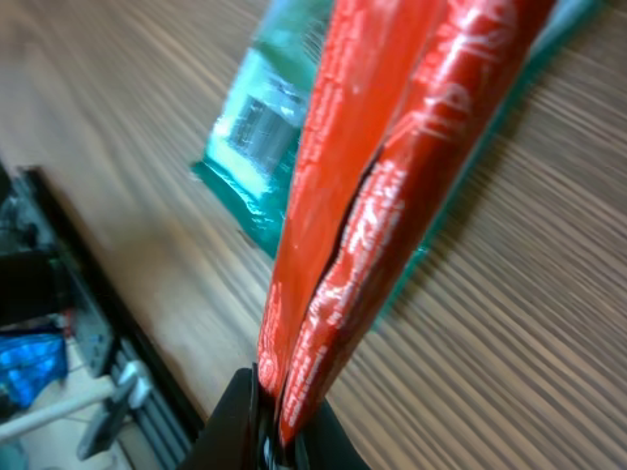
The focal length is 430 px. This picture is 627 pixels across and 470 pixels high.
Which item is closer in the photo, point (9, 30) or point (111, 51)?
point (111, 51)

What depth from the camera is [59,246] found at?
37.5cm

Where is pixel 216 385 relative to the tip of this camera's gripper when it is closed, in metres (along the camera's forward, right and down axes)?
(0.203, -0.061, 0.073)

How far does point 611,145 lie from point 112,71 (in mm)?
327

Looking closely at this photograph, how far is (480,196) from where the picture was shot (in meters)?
0.174

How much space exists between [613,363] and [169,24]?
29.6cm

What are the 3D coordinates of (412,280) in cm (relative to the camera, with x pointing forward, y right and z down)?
(19.7, 4.4, 2.0)

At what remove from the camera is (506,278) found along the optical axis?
17.3cm

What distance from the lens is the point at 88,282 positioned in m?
0.360

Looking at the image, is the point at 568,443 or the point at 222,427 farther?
the point at 568,443

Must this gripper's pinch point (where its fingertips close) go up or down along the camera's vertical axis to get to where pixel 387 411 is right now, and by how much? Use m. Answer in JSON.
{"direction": "down", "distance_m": 0.053}

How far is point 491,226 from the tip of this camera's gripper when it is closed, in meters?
0.118

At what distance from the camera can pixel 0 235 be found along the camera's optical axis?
0.428 meters

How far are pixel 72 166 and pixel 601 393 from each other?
0.424m

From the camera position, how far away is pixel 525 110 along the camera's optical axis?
0.527ft

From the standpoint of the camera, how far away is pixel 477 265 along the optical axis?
0.587ft

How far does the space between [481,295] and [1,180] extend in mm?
2505

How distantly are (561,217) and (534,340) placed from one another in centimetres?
4.8

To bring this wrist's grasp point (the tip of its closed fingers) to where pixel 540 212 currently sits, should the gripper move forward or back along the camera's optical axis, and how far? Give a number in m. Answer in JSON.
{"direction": "forward", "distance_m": 0.068}

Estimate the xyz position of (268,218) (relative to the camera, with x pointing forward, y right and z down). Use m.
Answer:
(0.223, -0.024, -0.009)

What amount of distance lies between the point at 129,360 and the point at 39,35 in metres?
0.330

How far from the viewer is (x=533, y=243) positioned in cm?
16.6

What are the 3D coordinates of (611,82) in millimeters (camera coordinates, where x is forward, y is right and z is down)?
(145, 96, -49)

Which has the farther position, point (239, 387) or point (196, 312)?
point (196, 312)

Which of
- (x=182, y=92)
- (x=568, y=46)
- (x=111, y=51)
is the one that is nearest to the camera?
(x=568, y=46)

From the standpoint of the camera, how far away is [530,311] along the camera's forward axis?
0.170 meters

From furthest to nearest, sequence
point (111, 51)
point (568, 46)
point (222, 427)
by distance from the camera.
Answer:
point (111, 51), point (568, 46), point (222, 427)
